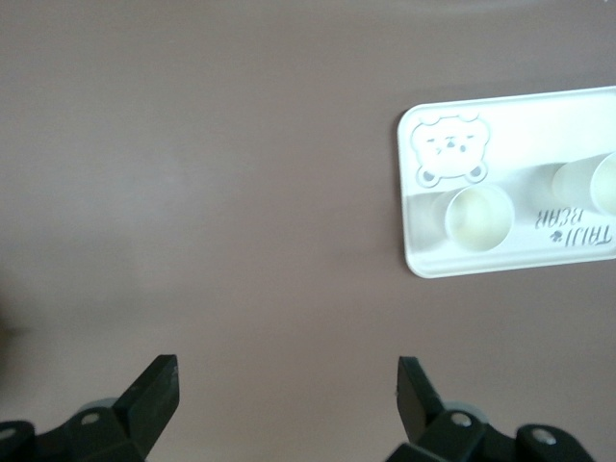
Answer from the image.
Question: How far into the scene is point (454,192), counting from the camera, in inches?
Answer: Approximately 17.8 in.

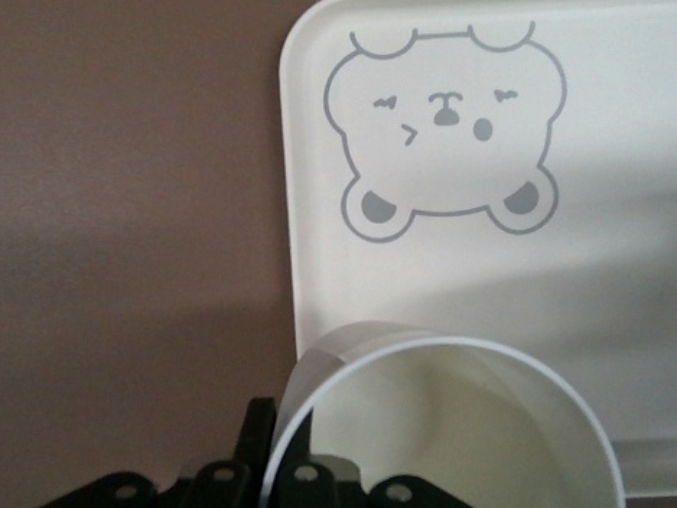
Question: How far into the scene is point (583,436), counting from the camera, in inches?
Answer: Approximately 5.7 in.

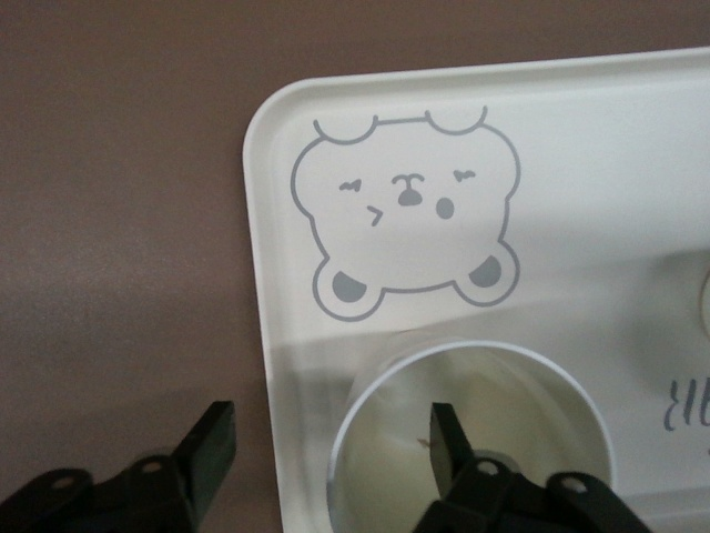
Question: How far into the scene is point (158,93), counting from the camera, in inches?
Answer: Approximately 7.5 in.

